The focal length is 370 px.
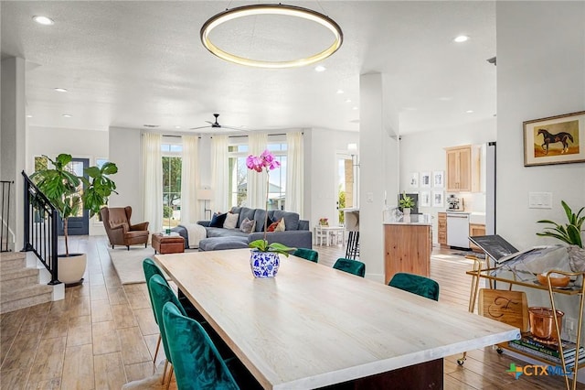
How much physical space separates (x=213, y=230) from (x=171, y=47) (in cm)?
508

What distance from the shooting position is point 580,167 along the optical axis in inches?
102

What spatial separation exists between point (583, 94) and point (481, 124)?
21.1ft

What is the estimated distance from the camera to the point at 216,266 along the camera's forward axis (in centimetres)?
251

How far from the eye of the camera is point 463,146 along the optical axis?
28.5 ft

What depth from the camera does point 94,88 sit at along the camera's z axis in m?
6.00

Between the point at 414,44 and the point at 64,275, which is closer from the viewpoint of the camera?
the point at 414,44

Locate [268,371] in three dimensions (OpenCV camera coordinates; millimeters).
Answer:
(-66, 479, 1017)

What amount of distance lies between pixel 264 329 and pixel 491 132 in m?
8.45

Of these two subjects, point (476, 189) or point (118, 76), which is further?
point (476, 189)

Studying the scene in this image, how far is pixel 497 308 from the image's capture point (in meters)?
2.81

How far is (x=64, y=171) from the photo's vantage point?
5.11 metres

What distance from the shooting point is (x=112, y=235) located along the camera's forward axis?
8164mm

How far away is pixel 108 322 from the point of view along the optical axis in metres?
3.71

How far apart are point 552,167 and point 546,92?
57cm

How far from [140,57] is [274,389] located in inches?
182

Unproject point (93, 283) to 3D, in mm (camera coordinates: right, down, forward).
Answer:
(-2829, 1255, 5309)

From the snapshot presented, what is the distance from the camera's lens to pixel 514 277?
2881 mm

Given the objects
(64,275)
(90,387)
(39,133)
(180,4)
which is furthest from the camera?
(39,133)

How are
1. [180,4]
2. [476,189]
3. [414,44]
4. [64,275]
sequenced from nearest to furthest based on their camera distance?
[180,4]
[414,44]
[64,275]
[476,189]

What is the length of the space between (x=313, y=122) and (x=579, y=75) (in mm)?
6538

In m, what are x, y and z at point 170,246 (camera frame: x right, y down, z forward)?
(-2.28, 0.97, 6.98)

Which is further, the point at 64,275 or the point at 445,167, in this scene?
the point at 445,167
